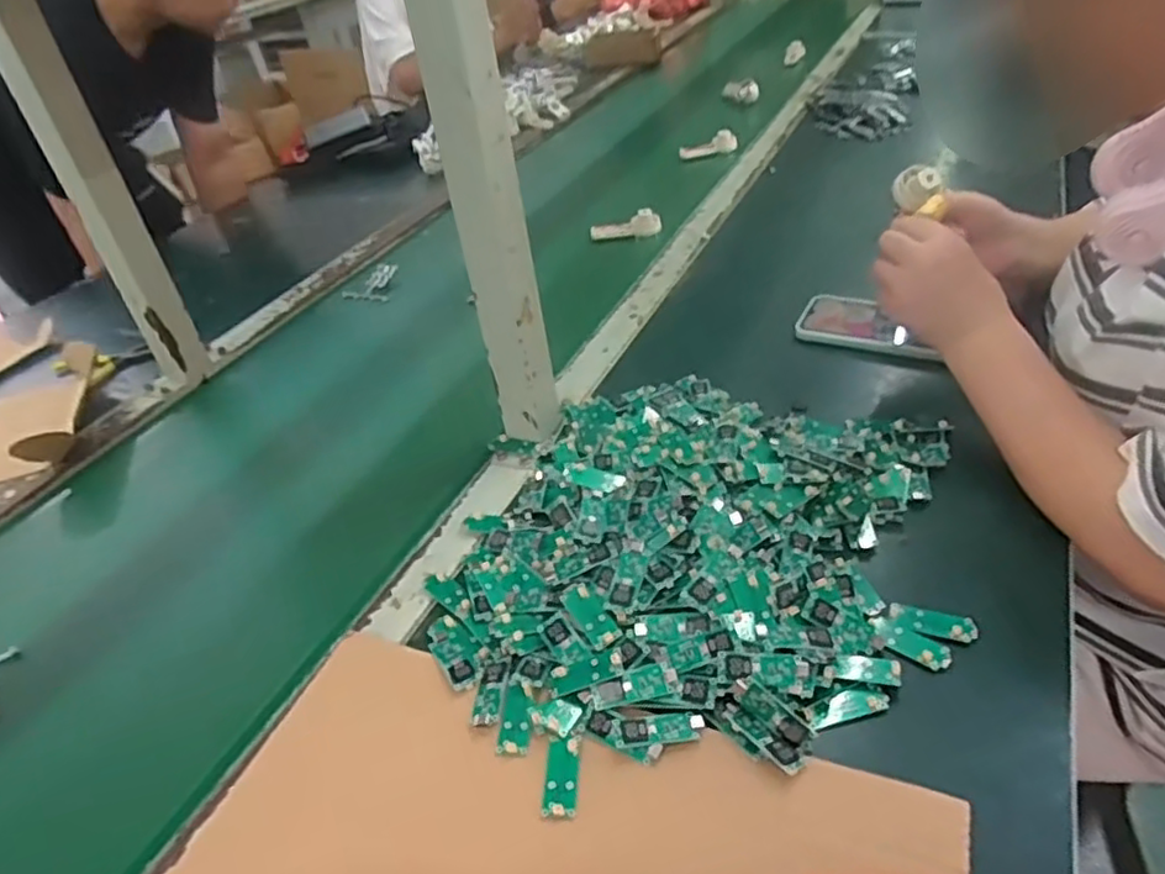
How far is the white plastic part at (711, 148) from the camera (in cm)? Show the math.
Opposite edges: (682, 160), (736, 135)
True size: about 9.7 cm
Size in the image = sqrt((736 - 682)^2 + (160 - 135)^2) = 60 px
Focal length: about 770 px
Depth = focal length * true size / size in the image = 770 * 9.7 / 60 = 124.5 cm
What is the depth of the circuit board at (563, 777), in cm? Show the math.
Opposite edges: (566, 736), (557, 819)
True size: about 4.7 cm
Size in the image = sqrt((566 - 557)^2 + (819 - 736)^2) = 83 px
Depth = focal length * true size / size in the image = 770 * 4.7 / 83 = 43.6 cm
